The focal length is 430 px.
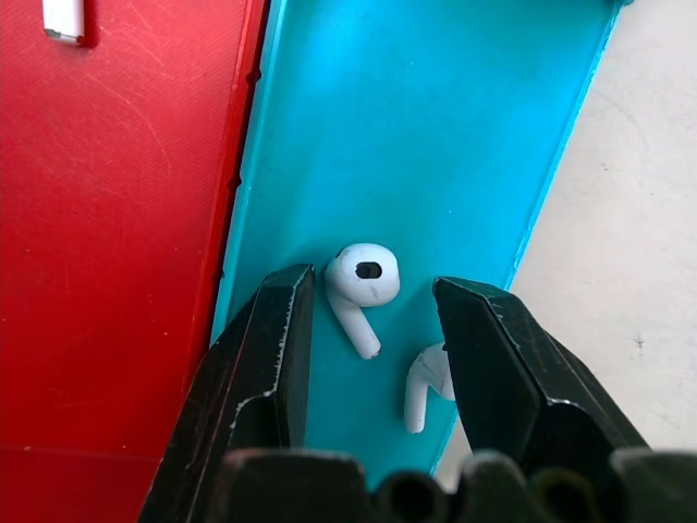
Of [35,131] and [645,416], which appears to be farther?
[645,416]

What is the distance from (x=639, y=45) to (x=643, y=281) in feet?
0.211

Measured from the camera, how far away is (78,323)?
95 millimetres

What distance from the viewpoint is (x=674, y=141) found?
0.113 meters

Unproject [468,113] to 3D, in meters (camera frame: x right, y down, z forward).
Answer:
(0.028, -0.034, 0.098)

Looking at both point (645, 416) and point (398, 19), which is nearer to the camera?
point (398, 19)

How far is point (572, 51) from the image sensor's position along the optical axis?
0.097 meters

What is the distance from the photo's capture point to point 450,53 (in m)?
0.094

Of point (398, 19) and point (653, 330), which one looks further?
point (653, 330)

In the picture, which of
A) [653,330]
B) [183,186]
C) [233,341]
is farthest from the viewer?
[653,330]

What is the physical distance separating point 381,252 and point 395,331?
0.024 metres

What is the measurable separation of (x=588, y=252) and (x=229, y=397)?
0.104 metres

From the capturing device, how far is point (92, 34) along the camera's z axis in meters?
0.080

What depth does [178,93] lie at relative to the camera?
0.279 ft

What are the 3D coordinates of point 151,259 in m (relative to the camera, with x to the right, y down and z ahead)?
(-0.042, 0.000, 0.093)

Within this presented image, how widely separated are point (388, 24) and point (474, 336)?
0.220 feet

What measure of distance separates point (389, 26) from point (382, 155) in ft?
0.087

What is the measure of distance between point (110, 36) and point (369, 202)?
0.202 feet

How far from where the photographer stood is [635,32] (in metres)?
0.102

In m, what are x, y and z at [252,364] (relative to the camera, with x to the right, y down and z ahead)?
(-0.014, 0.016, 0.064)

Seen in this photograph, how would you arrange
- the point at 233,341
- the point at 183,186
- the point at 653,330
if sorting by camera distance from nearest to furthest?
the point at 233,341 → the point at 183,186 → the point at 653,330

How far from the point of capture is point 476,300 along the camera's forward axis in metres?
0.084

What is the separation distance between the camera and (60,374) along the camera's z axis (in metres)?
0.098
